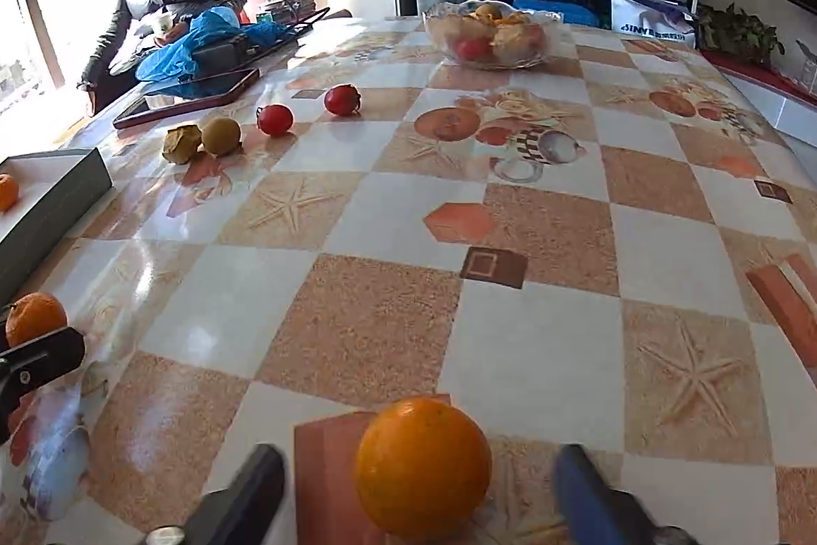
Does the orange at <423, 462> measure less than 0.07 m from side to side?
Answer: yes
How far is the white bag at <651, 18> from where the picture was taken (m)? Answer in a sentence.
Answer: The range from the camera to the white bag at <651, 18> is 1.078 m.
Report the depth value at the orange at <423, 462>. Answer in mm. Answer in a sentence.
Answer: Seen from the camera, the orange at <423, 462> lies at a depth of 95 mm.
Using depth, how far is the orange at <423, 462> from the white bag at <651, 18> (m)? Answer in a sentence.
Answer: The distance from the orange at <423, 462> to the white bag at <651, 18> is 1.722 m.
